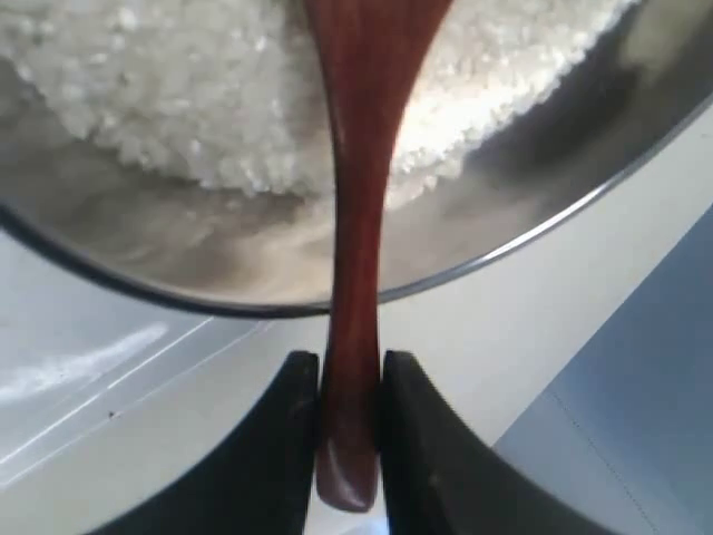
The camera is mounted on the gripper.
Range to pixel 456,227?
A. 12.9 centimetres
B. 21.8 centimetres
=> A
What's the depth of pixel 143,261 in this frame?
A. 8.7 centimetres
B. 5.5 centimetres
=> A
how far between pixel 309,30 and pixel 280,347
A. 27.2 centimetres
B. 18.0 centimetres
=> B
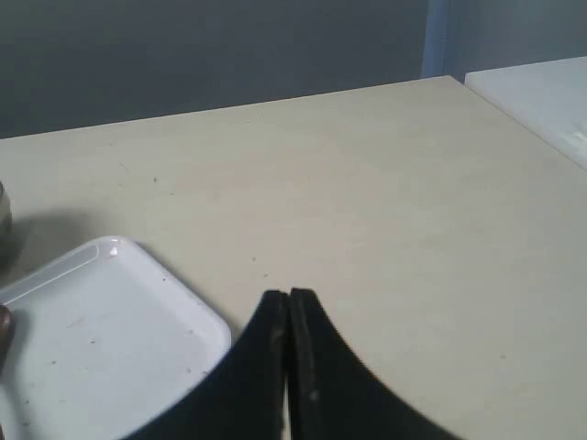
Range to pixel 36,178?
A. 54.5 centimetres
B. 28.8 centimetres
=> A
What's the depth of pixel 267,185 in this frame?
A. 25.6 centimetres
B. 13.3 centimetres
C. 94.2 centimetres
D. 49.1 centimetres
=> D
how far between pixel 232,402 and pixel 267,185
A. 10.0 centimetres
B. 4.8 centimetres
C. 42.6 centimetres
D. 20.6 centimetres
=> C
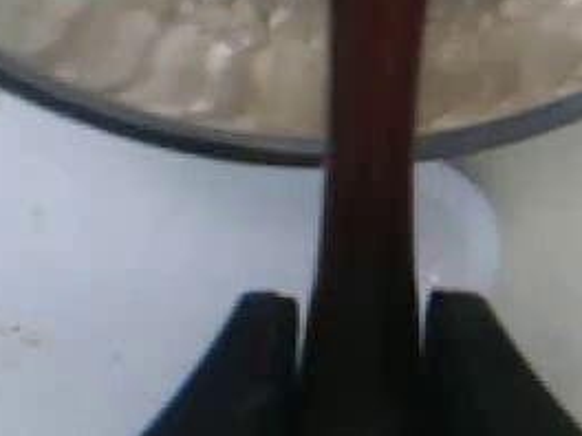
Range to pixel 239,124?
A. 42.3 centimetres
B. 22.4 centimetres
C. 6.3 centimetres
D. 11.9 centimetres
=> D
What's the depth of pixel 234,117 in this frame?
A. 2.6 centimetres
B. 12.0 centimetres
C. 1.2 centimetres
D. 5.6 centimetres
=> B
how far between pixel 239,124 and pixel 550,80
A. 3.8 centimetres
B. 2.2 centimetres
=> A
